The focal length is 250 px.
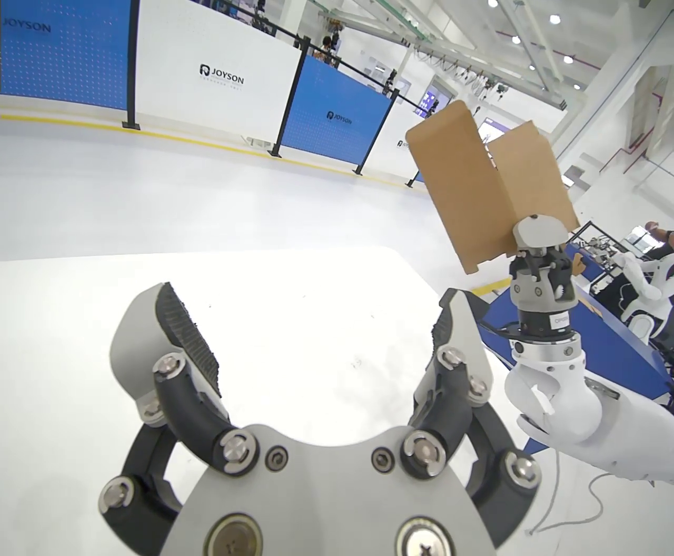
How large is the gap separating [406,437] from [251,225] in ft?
6.251

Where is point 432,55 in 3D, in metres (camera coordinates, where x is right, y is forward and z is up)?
(2.184, 5.004, 4.851)

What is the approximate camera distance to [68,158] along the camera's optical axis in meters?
1.489

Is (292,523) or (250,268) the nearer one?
(292,523)

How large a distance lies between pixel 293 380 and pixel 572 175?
7.812 m

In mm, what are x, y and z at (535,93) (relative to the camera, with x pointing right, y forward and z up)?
(4497, 5018, 4158)

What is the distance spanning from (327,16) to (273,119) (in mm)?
3150

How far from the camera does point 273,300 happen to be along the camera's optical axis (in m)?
0.466

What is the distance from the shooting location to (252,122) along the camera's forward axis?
263.3cm

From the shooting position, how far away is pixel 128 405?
265 mm

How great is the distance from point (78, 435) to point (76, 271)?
0.232 metres

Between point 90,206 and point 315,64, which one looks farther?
point 315,64

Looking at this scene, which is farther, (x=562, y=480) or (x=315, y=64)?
(x=315, y=64)

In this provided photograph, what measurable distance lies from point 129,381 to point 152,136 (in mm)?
2873

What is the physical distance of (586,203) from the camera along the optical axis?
5072 mm

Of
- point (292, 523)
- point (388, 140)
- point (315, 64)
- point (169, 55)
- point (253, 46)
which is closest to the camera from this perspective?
point (292, 523)

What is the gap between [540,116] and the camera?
5.249m

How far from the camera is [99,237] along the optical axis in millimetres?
1218

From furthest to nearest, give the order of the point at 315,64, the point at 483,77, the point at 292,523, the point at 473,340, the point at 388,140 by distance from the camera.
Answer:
the point at 483,77
the point at 388,140
the point at 315,64
the point at 473,340
the point at 292,523

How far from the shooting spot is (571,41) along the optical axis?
401.2 centimetres

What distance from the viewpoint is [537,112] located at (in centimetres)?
526.5

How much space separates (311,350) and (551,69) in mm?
7672

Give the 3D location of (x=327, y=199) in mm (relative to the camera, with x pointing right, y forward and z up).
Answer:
(-5, 2691, 911)
